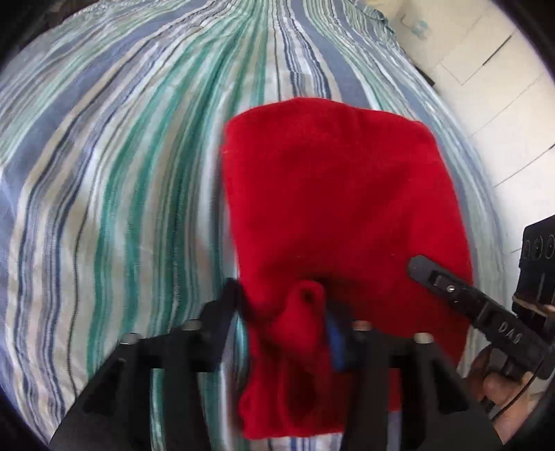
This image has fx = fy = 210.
(1) Pixel x=213, y=159 to the striped bed sheet near x=121, y=173, how far? Answer in centimeters. Answer in JSON.
Solution: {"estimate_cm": 6.1}
(2) The red fleece garment near x=332, y=195 to pixel x=374, y=60, how far? Answer in centimeters. Answer in JSON.
Solution: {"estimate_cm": 52.6}
(3) Pixel x=292, y=216 to pixel x=277, y=349, how far? Answer in centimeters. Answer in JSON.
Solution: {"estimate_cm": 6.7}
(4) Pixel x=389, y=278 to pixel x=349, y=352, how far? Answer in centimeters. Answer in JSON.
Solution: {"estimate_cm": 6.8}
(5) What distance is pixel x=292, y=216 from the camera at? Answer in centimeters. Answer in JSON.
Solution: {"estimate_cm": 10.5}
